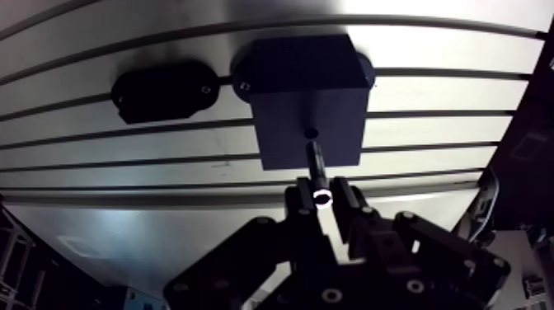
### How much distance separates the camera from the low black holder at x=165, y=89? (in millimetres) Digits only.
254

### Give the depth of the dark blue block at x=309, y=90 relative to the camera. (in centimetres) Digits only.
18.6

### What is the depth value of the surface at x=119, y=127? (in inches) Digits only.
12.2

